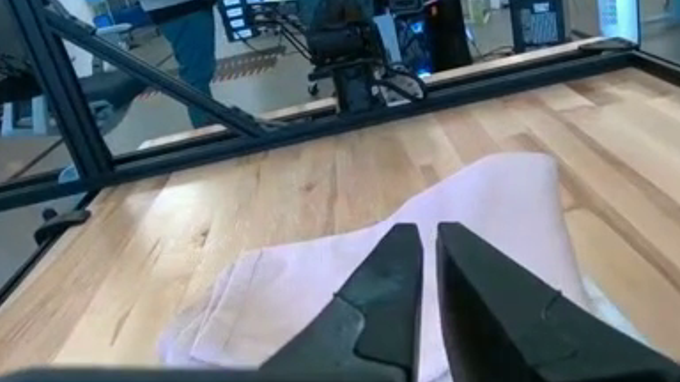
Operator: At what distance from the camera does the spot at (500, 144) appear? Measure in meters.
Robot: Somewhere near 0.591 m.
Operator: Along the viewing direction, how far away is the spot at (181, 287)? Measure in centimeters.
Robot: That's 48.1 cm.
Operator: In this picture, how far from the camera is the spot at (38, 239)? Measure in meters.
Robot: Looks like 0.661 m.
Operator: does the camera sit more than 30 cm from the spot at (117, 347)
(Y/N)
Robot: Y
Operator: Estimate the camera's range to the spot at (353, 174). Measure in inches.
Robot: I'd say 24.1 in.
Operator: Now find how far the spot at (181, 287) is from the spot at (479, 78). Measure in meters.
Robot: Straight line: 0.505 m.
